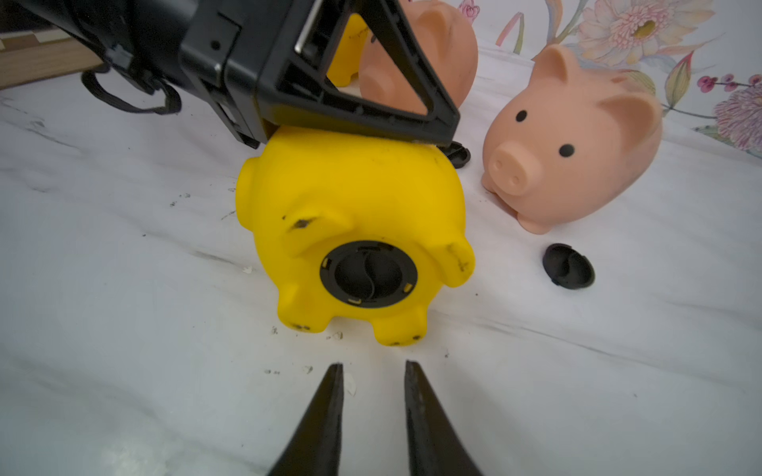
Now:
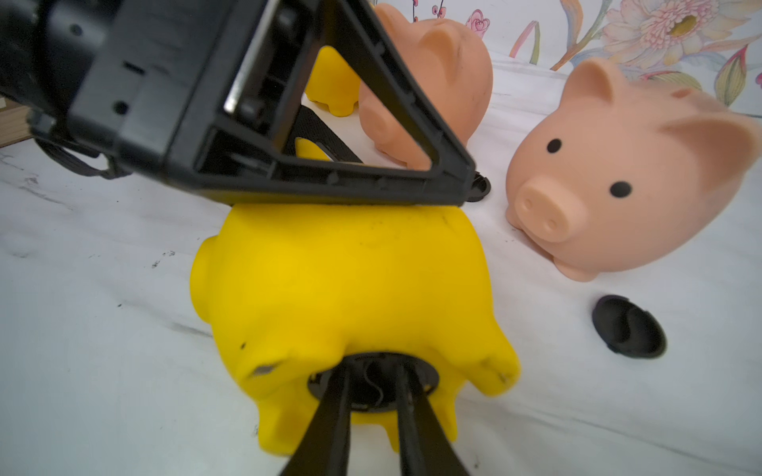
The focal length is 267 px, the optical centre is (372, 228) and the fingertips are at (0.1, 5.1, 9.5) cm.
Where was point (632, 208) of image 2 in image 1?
[573, 165]
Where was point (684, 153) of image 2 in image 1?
[612, 123]
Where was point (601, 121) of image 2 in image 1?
[557, 96]
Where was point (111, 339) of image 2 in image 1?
[140, 261]
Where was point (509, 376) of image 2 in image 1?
[466, 264]
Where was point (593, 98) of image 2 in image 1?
[553, 79]
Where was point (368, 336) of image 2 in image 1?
[371, 224]
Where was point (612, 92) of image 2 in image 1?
[567, 74]
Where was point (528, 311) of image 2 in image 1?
[493, 253]
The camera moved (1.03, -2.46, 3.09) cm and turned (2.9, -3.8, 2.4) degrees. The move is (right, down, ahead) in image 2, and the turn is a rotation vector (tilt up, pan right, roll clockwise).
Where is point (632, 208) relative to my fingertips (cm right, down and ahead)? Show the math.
Match in image 1: (573, 165)
Lens distortion: small, but non-square pixels can throw off triangulation
Estimated depth ≈ 12.6 cm
Right of the camera = (x - centre x) * depth / focal length = (632 - 372) * 12.6 / 267 = 12.3 cm
Down from the camera = (y - centre y) * depth / focal length = (208 - 228) * 12.6 / 267 = -0.9 cm
Offset = (right, down, depth) - fingertips = (12.3, -0.9, 12.6) - (0.1, 5.1, 9.5) = (12.2, -6.0, 3.1) cm
Between the fingers? no
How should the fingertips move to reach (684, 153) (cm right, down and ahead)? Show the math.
Match in image 1: (612, 123)
Lens distortion: small
Without the rotation = (612, 123) rotated by (-2.9, 3.8, -2.4) degrees = (636, 121)
Parallax in x = 636 - 684 = -48 px
Pixels from centre = 636 - 372 = 264 px
Depth = (focal length * move right - pixels from centre * move ahead) / parallax = (267 * 1.03 - 264 * 3.09) / (-48) = (275.01 - 815.76) / (-48) = -540.75 / (-48) = 11.3 cm
Right of the camera ≈ 13.3 cm
Down from the camera ≈ -3.0 cm
Offset = (right, down, depth) - fingertips = (13.3, -3.0, 11.3) - (0.1, 5.1, 9.5) = (13.2, -8.1, 1.8) cm
Between the fingers? no
